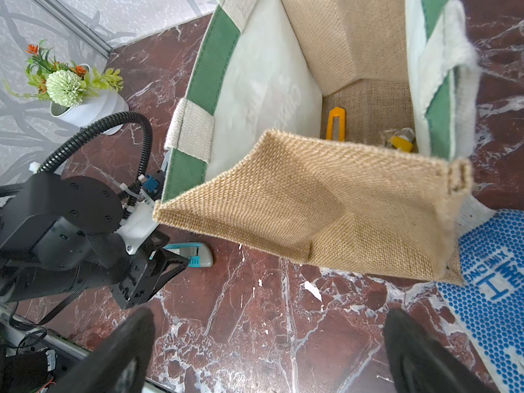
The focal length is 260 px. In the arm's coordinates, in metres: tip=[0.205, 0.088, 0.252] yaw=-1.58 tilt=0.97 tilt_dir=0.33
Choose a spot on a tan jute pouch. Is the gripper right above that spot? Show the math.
Tan jute pouch: at (327, 214)
Where the gripper would land: (361, 305)
Error right in the image ≈ -0.008 m
Error up in the image ≈ 0.075 m
Image right, in the arm's axes = (cos(yaw), sin(yaw)) = (cos(-1.58), sin(-1.58)) = (-0.009, -1.000)
Image up, in the arm's axes = (-sin(yaw), cos(yaw)) = (1.000, -0.009)
Move = error right × image right + error up × image up = -0.008 × (-0.009, -1.000) + 0.075 × (1.000, -0.009) = (0.075, 0.007) m
New position = tip + move = (0.205, 0.088) + (0.075, 0.007) = (0.280, 0.095) m
Length of the move = √(0.075² + 0.007²) = 0.075 m
Lined up (within 0.02 m)? 0.075 ≥ 0.02, so no
